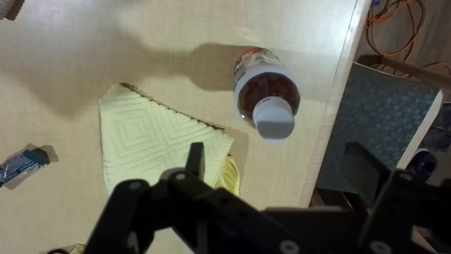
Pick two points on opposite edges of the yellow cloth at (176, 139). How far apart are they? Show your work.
Actual span ≈ 19.7 cm
Opposite edges: (101, 138), (234, 140)
Span in the image = sqrt((234 - 101)^2 + (140 - 138)^2) = 133 px
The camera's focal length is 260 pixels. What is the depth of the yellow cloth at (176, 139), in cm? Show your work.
Depth = focal length * actual span / span in the image = 260 * 19.7 / 133 = 38.5 cm
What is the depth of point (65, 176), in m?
0.484
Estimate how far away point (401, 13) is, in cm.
107.2
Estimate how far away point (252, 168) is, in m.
0.465
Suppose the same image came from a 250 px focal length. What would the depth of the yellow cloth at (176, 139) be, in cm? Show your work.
Depth = focal length * actual span / span in the image = 250 * 19.7 / 133 = 37.0 cm
